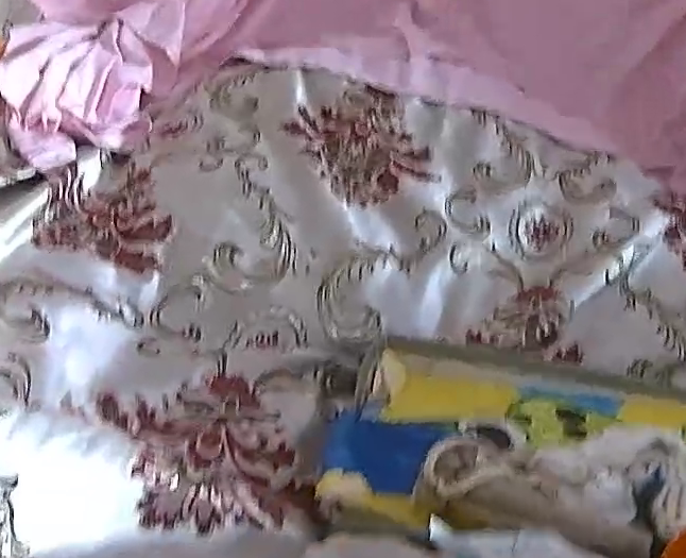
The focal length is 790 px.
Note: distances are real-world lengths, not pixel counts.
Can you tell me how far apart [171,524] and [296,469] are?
11.6 cm

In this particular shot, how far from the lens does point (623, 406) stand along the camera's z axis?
1.993ft

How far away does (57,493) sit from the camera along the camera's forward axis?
1.141ft

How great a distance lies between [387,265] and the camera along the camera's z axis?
0.685 meters

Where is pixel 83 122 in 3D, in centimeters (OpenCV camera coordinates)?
(-27.6, -17.1, 80.3)

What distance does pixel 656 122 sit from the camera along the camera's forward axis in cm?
105.1

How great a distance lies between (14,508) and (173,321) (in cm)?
28.4

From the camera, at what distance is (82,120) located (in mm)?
822

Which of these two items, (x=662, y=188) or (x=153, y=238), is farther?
(x=662, y=188)

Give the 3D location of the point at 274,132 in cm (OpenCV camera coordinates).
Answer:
(-7.1, -15.0, 80.0)

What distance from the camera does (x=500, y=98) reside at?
885mm

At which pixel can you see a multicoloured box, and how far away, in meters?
[542, 425], 0.580 meters

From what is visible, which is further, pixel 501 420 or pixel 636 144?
pixel 636 144

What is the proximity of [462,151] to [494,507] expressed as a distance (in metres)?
0.478

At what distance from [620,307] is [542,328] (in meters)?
0.089

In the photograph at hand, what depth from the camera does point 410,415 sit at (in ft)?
1.882

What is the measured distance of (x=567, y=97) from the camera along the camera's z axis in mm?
1081
